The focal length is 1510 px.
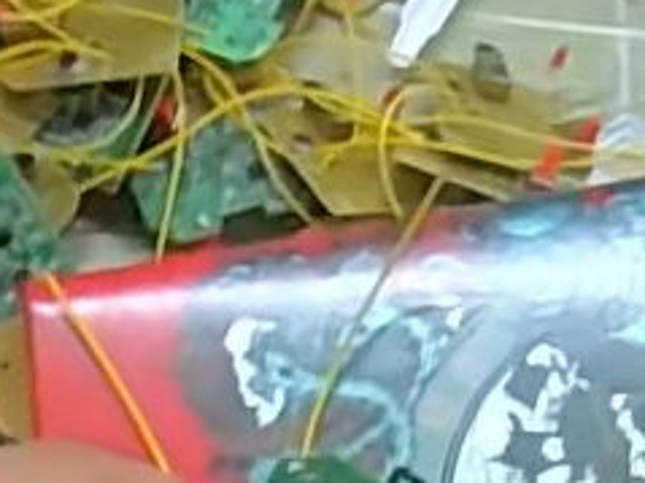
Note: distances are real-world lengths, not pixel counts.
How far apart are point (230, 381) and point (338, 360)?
0.055ft

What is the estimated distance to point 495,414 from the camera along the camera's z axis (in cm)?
22.7

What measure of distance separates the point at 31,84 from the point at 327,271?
131 mm

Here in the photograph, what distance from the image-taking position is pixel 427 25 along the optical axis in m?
0.370

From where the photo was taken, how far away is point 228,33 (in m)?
0.357

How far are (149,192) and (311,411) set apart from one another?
0.400 ft

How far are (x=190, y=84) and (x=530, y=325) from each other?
0.139 metres

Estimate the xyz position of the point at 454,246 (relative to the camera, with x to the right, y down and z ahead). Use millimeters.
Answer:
(21, 1, 240)

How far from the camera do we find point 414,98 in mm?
344

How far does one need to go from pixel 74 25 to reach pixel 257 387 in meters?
0.146

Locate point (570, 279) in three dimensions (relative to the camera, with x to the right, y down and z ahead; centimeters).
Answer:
(3.9, 0.6, 23.7)

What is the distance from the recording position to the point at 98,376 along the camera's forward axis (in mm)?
230

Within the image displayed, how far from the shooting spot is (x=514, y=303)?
23.5 centimetres

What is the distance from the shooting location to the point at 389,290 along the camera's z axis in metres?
0.238

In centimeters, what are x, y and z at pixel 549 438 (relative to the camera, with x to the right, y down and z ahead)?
(3.3, 2.9, 22.6)

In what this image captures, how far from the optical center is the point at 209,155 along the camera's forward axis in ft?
1.135

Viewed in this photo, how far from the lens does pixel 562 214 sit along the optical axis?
24.4cm
